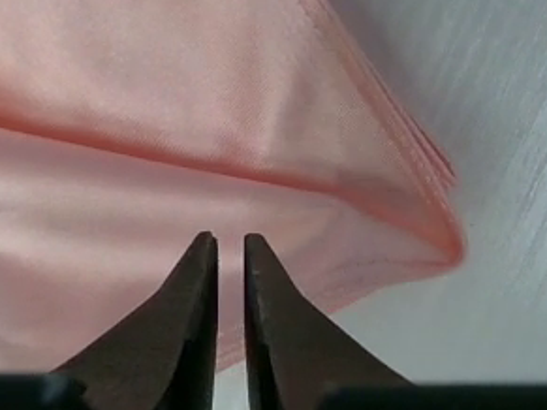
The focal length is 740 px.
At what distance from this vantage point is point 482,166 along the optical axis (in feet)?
0.56

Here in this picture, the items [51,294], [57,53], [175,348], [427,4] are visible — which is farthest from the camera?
[51,294]

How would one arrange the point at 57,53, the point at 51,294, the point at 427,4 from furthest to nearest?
1. the point at 51,294
2. the point at 57,53
3. the point at 427,4

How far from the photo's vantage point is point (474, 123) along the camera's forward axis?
169 mm

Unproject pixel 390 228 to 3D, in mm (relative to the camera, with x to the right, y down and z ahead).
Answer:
(28, 5, 183)

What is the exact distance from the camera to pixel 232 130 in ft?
0.60

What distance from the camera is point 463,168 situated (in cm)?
17.3

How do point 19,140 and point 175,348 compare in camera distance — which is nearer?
point 175,348

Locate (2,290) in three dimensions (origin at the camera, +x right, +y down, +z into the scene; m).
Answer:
(-0.081, 0.026, 0.219)

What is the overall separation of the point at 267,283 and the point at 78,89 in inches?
3.91

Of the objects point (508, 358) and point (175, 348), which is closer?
point (175, 348)

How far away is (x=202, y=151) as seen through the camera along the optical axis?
187mm

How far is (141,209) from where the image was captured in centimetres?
19.7

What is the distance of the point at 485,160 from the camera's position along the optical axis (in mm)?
171

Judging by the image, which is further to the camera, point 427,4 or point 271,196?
point 271,196

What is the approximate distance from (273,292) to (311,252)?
8.2 centimetres

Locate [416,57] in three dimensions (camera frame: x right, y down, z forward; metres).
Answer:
(0.032, -0.033, 0.166)

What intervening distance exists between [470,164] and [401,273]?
0.03m

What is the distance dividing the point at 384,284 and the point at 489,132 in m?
0.05

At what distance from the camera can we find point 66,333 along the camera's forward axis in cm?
22.0

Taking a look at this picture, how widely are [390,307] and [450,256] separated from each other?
2.1cm

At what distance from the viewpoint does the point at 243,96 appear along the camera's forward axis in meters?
0.18

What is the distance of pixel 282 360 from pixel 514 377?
0.12m
